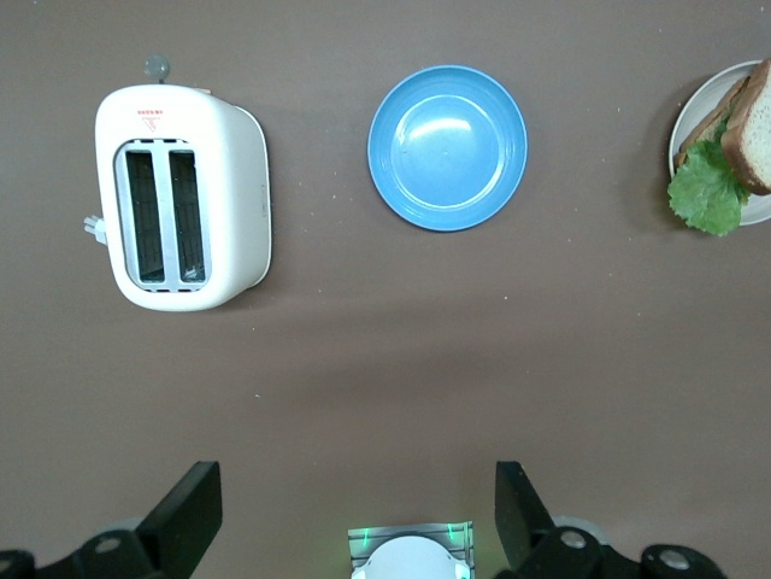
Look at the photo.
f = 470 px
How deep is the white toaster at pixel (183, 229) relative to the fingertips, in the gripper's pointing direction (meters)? 0.324 meters from the fingertips.
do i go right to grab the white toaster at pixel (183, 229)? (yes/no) no
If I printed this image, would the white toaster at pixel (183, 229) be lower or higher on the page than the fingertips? The white toaster at pixel (183, 229) is higher in the image.
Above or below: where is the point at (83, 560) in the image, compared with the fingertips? In the image, the point at (83, 560) is below the fingertips.
